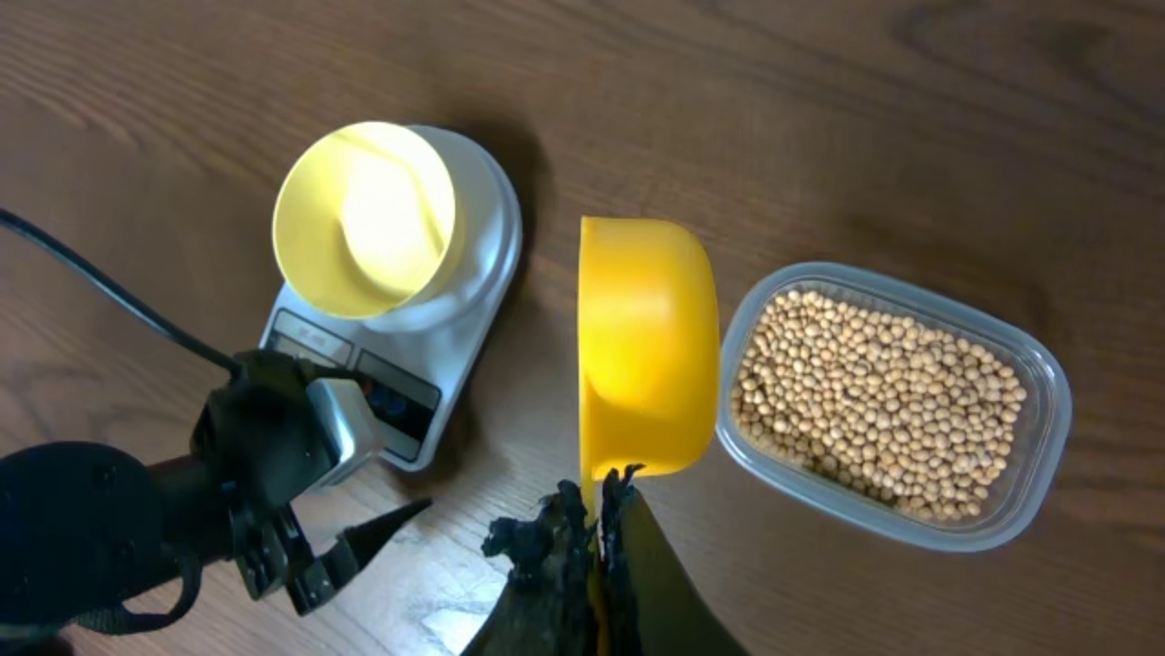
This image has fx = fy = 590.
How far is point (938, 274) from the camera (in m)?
0.360
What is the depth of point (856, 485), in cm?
30.6
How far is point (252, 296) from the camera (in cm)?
45.1
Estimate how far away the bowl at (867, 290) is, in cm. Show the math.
Real span ~ 12.2 cm
Opposite edges: (846, 519), (931, 292)
Apparent span = sqrt((931 - 846)**2 + (519 - 292)**2) = 242 px
Distance from the camera = focal length * real span / apparent span = 590 * 12.2 / 242 = 29.7 cm
